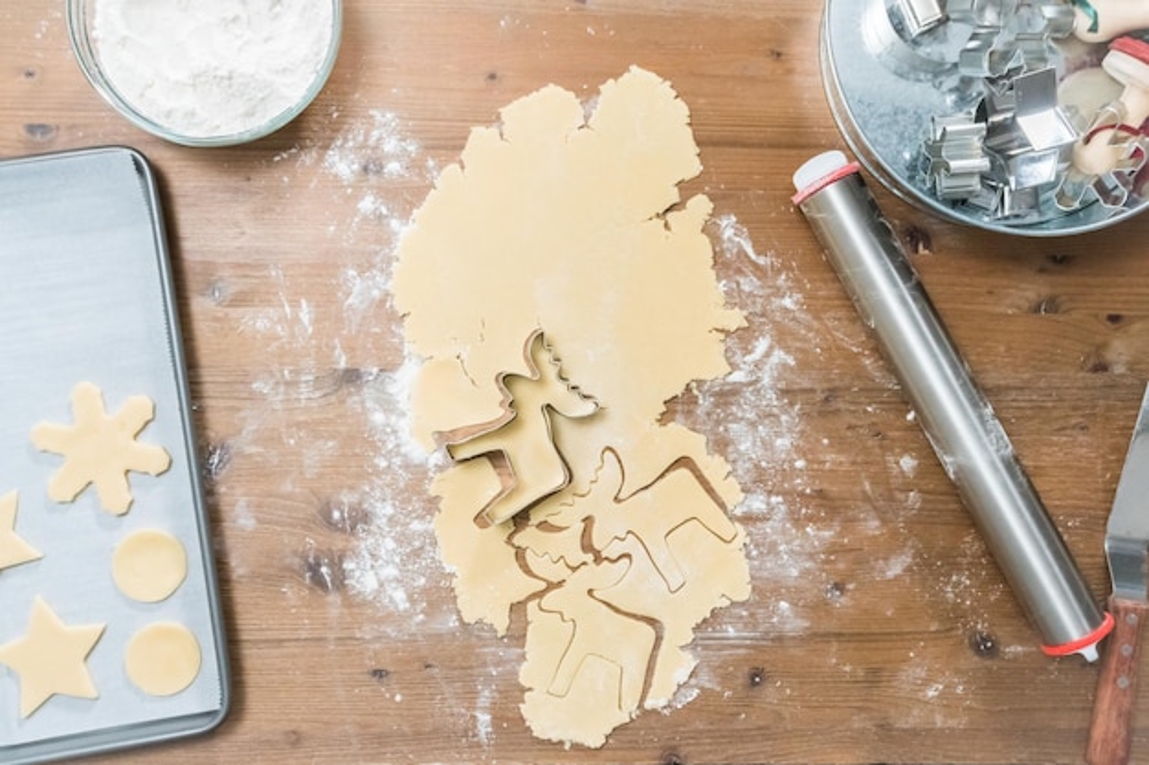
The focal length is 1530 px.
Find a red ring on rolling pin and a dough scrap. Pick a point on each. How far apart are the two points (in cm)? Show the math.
Red ring on rolling pin: pixel (1082, 641), depth ≈ 111.9 cm
Dough scrap: pixel (623, 343), depth ≈ 115.6 cm
Gap across the image ≈ 39.9 cm
Depth gap = 115.6 - 111.9 = 3.7 cm
Total distance = √(gap across the image² + depth gap²) = √(39.9² + 3.7²) = 40.1 cm
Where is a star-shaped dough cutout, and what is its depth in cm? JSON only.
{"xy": [100, 448], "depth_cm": 112.9}
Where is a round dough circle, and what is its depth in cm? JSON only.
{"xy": [149, 565], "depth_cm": 113.1}
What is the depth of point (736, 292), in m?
1.163
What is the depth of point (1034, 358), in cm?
116.8
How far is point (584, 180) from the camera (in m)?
1.153
